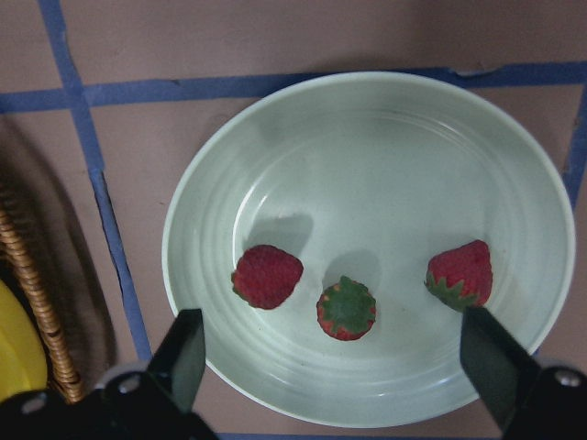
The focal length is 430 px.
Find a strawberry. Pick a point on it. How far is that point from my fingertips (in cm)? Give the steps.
Where the fingertips would meet: at (331, 322), depth ~ 15.9 cm
Strawberry: at (459, 275), depth ~ 19.7 cm
Forward = object depth - fingertip depth = 19.7 - 15.9 = 3.8 cm
Right of the fingertips ~ 6.1 cm
Down from the fingertips ~ -1.2 cm
Distance = sqrt(forward**2 + right**2 + down**2) = sqrt(3.8**2 + 6.1**2 + (-1.2)**2) = 7.3 cm
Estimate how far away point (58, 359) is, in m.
0.230
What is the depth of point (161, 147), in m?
0.212
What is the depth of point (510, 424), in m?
0.080
